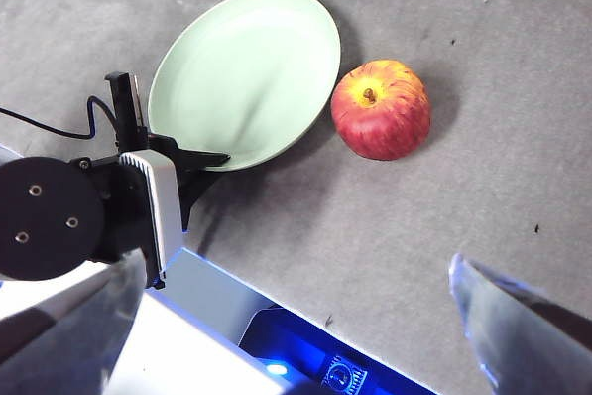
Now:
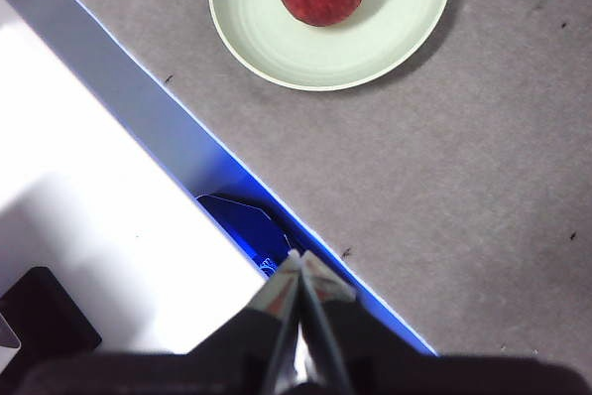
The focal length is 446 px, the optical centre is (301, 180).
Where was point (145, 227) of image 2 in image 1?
[148, 358]
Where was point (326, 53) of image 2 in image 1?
[261, 145]
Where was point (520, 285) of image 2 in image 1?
hidden
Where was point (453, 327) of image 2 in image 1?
[453, 364]
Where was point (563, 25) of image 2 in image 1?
[452, 41]
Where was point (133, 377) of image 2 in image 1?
on the gripper
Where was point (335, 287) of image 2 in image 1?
on the gripper
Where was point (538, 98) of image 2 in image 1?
[453, 112]
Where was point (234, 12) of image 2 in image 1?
[179, 142]
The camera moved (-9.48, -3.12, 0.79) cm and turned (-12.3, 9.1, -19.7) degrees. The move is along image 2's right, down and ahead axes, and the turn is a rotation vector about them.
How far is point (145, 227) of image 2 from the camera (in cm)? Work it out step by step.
Same point in image 1: (148, 358)
Lens distortion: small
With the camera's turn undone = (148, 358) rotated by (12.3, -9.1, 19.7) degrees = (37, 191)
Disparity in x = 37 - 145 = -108 px
Pixels from centre = 37 - 301 = -264 px
Depth = (focal length × move right - pixels from centre × move ahead) / disparity = (446 × (-9.48) - (-264) × 0.79) / (-108) = (-4228.08 - (-208.56)) / (-108) = -4019.52 / (-108) = 37.2 cm
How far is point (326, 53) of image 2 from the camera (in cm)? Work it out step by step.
Same point in image 1: (261, 145)
Lens distortion: small
With the camera's turn undone = (261, 145) rotated by (12.3, -9.1, 19.7) degrees = (218, 20)
Disparity in x = 218 - 326 = -108 px
Pixels from centre = 218 - 301 = -83 px
Depth = (focal length × move right - pixels from centre × move ahead) / disparity = (446 × (-9.48) - (-83) × 0.79) / (-108) = (-4228.08 - (-65.57)) / (-108) = -4162.51 / (-108) = 38.5 cm
